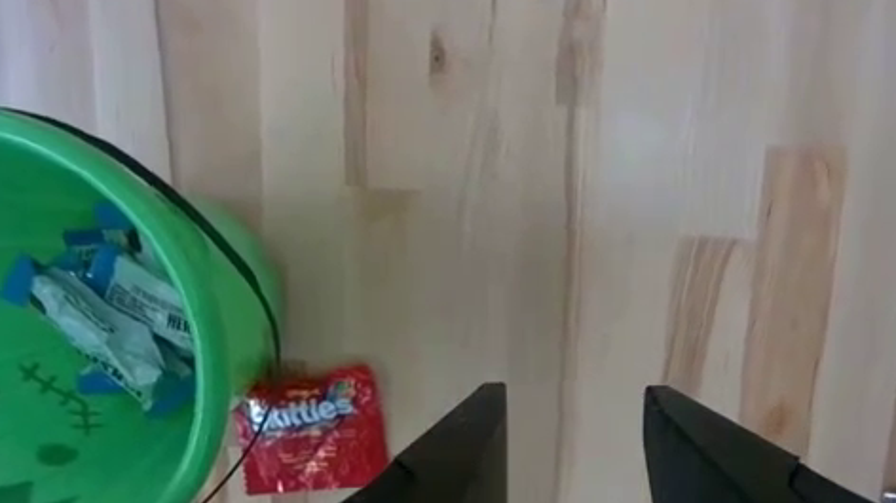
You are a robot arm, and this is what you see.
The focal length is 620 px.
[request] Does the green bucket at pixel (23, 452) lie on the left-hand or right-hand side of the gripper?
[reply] left
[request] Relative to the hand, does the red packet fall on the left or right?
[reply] left
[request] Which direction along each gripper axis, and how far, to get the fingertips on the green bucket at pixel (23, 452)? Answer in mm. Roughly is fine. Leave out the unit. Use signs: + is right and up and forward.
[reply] [-230, -98, 132]
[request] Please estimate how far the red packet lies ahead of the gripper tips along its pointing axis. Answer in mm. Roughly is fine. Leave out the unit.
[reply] 197
